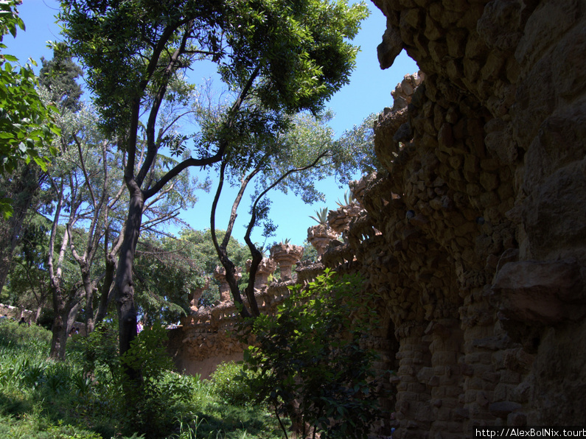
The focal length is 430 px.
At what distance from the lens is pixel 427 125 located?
5.24 m

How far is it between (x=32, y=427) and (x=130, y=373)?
4.34 feet

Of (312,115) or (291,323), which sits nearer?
(291,323)

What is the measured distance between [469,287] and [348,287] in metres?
1.74

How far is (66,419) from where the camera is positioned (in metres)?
6.12

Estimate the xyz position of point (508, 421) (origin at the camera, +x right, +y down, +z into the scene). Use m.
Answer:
(1.90, 1.79, 3.79)

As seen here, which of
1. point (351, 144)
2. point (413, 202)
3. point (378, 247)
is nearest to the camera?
point (413, 202)

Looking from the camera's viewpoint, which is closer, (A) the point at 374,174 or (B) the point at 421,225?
(B) the point at 421,225

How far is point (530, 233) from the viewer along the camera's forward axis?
5.77ft

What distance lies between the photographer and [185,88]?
11.8 meters

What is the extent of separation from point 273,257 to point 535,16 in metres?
14.3

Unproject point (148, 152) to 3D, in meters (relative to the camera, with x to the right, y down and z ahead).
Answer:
(-2.70, -1.26, 7.97)

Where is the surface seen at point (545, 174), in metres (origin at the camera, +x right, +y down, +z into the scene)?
(1.05, -0.19, 1.78)

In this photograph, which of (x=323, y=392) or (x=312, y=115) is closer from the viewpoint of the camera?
(x=323, y=392)

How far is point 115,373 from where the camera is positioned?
256 inches

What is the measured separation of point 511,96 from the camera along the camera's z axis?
9.98ft

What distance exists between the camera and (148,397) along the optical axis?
616cm

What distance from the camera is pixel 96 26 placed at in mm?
7721

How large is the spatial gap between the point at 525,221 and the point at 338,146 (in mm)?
10899

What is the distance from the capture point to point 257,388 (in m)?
4.89

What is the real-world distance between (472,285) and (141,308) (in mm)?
17522

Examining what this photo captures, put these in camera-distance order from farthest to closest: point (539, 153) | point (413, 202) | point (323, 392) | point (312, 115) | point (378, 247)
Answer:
point (312, 115) → point (378, 247) → point (413, 202) → point (323, 392) → point (539, 153)

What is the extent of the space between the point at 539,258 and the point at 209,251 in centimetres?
2653
